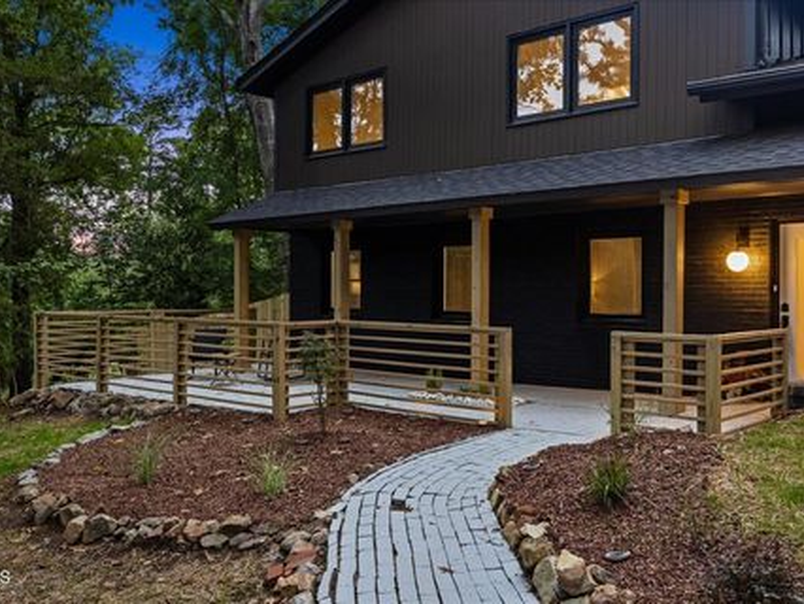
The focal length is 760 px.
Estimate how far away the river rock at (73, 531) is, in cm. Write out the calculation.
Opposite edges: (80, 515), (70, 544)
Actual size: about 22.4 cm
Apparent size = sqrt((80 - 70)^2 + (544 - 515)^2) = 31 px
Distance = focal length * actual size / apparent size = 760 * 22.4 / 31 = 549.2 cm
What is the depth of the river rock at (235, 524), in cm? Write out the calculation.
Opposite edges: (220, 529), (251, 518)
Actual size: about 21.4 cm
Apparent size = sqrt((251 - 220)^2 + (529 - 518)^2) = 33 px
Distance = focal length * actual size / apparent size = 760 * 21.4 / 33 = 492.8 cm
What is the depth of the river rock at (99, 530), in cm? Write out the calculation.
Opposite edges: (81, 538), (117, 521)
Actual size: about 28.1 cm
Apparent size = sqrt((117 - 81)^2 + (538 - 521)^2) = 40 px
Distance = focal length * actual size / apparent size = 760 * 28.1 / 40 = 533.9 cm
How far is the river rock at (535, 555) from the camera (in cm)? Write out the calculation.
Opposite edges: (522, 565), (551, 542)
Actual size: about 19.5 cm
Apparent size = sqrt((551 - 522)^2 + (565 - 542)^2) = 37 px
Distance = focal length * actual size / apparent size = 760 * 19.5 / 37 = 400.5 cm
